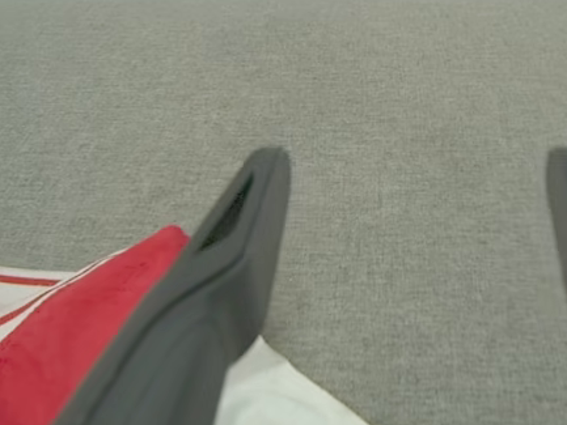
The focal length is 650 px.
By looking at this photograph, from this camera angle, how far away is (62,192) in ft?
1.069

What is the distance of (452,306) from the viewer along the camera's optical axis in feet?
0.827

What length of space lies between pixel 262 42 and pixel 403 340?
238 millimetres

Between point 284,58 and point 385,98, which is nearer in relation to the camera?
point 385,98

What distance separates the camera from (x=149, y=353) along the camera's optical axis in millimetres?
76

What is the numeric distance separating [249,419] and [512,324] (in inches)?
4.03

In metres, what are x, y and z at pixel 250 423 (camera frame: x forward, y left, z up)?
(0.225, 0.009, -0.068)

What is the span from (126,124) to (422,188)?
0.164 meters

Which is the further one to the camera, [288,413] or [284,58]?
[284,58]

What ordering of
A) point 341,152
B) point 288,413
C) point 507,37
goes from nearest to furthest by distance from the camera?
point 288,413, point 341,152, point 507,37

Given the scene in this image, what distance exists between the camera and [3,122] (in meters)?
0.376

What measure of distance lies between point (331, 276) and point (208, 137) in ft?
0.372

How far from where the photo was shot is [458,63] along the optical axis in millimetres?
368

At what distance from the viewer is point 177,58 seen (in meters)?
0.405

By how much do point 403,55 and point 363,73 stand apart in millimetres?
32

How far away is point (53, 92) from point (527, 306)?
0.290 meters

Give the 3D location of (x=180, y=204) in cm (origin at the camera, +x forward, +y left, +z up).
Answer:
(30.9, 4.6, 0.5)

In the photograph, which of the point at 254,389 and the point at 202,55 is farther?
the point at 202,55

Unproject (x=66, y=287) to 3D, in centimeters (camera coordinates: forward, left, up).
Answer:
(25.4, 7.7, -2.6)

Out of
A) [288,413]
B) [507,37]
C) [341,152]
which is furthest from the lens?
[507,37]

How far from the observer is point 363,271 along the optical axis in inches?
10.58

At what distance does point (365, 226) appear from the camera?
284 millimetres

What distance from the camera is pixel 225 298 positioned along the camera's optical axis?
84 millimetres
